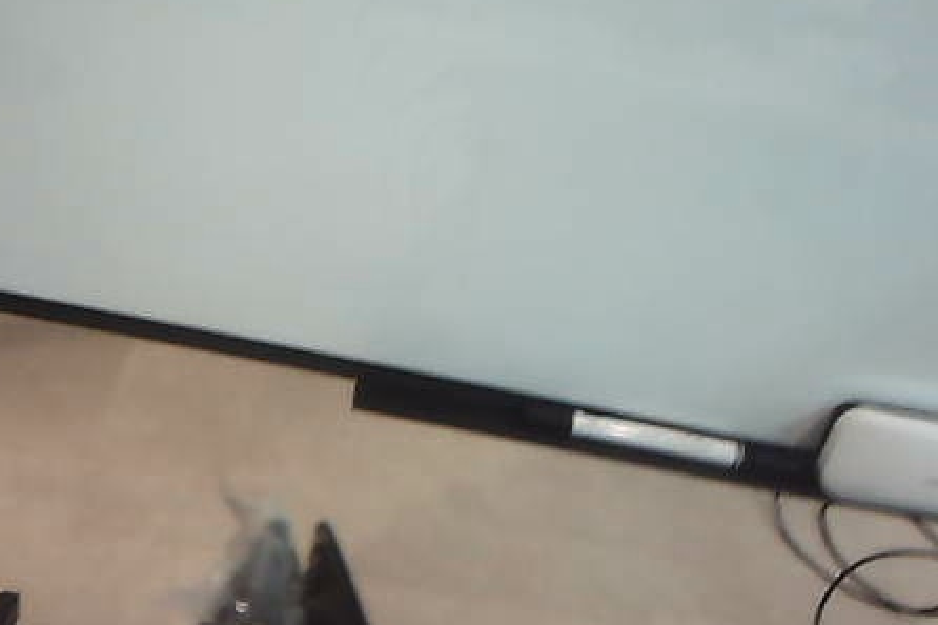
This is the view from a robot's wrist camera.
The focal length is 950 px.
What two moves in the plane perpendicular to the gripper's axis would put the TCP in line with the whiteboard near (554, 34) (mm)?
Shift 95 millimeters right and 104 millimeters down.
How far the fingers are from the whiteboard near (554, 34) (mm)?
I estimate 448 millimeters.
